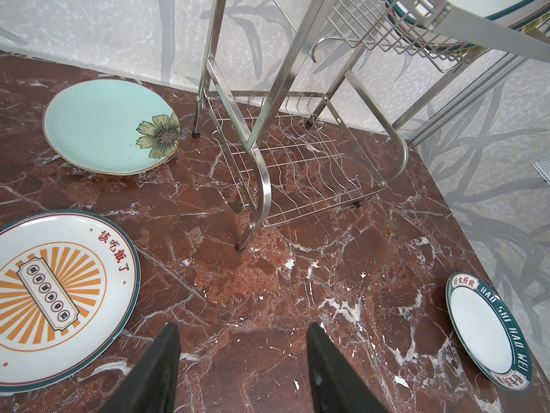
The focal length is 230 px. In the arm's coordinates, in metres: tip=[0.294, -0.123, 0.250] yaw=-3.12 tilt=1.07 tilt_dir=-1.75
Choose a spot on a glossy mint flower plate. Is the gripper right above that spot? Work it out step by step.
Glossy mint flower plate: pixel (111, 125)
Going straight down, the gripper lands at: (178, 357)
Error right in the image: about -0.159 m
Error up in the image: about 0.317 m
Image right, in the arm's axes = (cos(yaw), sin(yaw)) = (cos(-3.12), sin(-3.12)) = (-1.000, -0.022)
Image up, in the arm's axes = (-sin(yaw), cos(yaw)) = (0.022, -1.000)
Move = error right * image right + error up * image up = -0.159 * (-1.000, -0.022) + 0.317 * (0.022, -1.000) = (0.166, -0.314) m
New position = tip + move = (0.294, -0.123) + (0.166, -0.314) = (0.460, -0.437) m
Length of the move = sqrt(0.166^2 + (-0.314)^2) = 0.355 m
Lined up (within 0.02 m)? 0.355 >= 0.02, so no
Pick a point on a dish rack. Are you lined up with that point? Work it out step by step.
Dish rack: pixel (299, 174)
Going straight down, the gripper lands at: (178, 357)
Error right in the image: about 0.213 m
Error up in the image: about 0.321 m
Image right, in the arm's axes = (cos(yaw), sin(yaw)) = (cos(-3.12), sin(-3.12)) = (-1.000, -0.022)
Image up, in the arm's axes = (-sin(yaw), cos(yaw)) = (0.022, -1.000)
Move = error right * image right + error up * image up = 0.213 * (-1.000, -0.022) + 0.321 * (0.022, -1.000) = (-0.206, -0.326) m
New position = tip + move = (0.294, -0.123) + (-0.206, -0.326) = (0.088, -0.449) m
Length of the move = sqrt((-0.206)^2 + (-0.326)^2) = 0.386 m
Lined up (within 0.02 m)? 0.386 >= 0.02, so no
